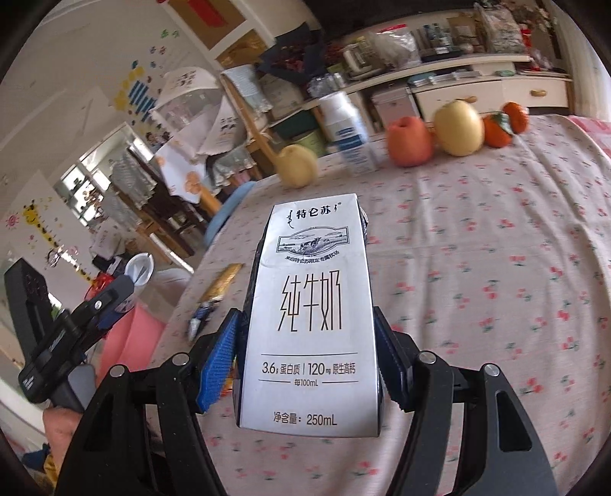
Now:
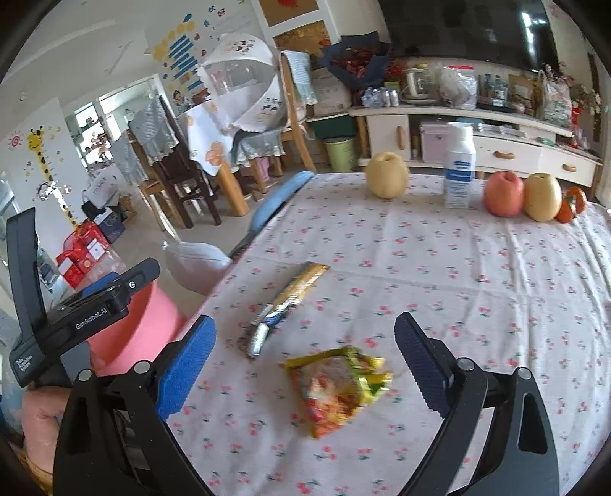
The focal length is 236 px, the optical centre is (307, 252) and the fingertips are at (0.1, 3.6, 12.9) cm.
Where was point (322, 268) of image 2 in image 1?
[236, 266]
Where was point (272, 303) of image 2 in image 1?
[200, 302]
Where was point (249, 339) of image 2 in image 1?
[188, 332]
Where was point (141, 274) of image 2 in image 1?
[110, 292]
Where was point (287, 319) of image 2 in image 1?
[214, 312]
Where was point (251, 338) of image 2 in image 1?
[188, 331]
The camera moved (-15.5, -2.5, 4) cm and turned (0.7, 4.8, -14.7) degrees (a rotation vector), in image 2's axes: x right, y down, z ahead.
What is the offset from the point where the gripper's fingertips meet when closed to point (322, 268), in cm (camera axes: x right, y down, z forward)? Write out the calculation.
Match in image 1: (236, 266)
Lens distortion: small
Without the rotation = (236, 266) rotated by (-0.7, -4.8, 14.7) degrees = (212, 248)
Disparity in x = 212 - 322 = -110 px
Pixels from centre = 212 - 307 = -95 px
Depth = (focal length × move right - pixels from centre × move ahead) / disparity = (236 × (-15.5) - (-95) × 4) / (-110) = (-3658 - (-380)) / (-110) = -3278 / (-110) = 29.8 cm
Right of the camera = (x - centre x) × depth / focal length = (322 - 307) × 29.8 / 236 = 1.9 cm
Down from the camera = (y - centre y) × depth / focal length = (268 - 252) × 29.8 / 236 = 2.0 cm
From the fingertips = (right, down, depth) - fingertips = (1.9, 2.0, 29.8) - (0.1, 3.6, 12.9) = (1.8, -1.6, 16.9) cm
Between the fingers? no
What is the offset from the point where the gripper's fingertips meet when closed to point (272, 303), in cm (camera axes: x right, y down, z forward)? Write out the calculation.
Match in image 1: (200, 302)
Lens distortion: too large to triangulate
Depth ≈ 25.3 cm
Right of the camera = (x - centre x) × depth / focal length = (272 - 307) × 25.3 / 236 = -3.8 cm
Down from the camera = (y - centre y) × depth / focal length = (303 - 252) × 25.3 / 236 = 5.5 cm
From the fingertips = (right, down, depth) - fingertips = (-3.8, 5.5, 25.3) - (0.1, 3.6, 12.9) = (-3.9, 1.9, 12.4) cm
Between the fingers? no
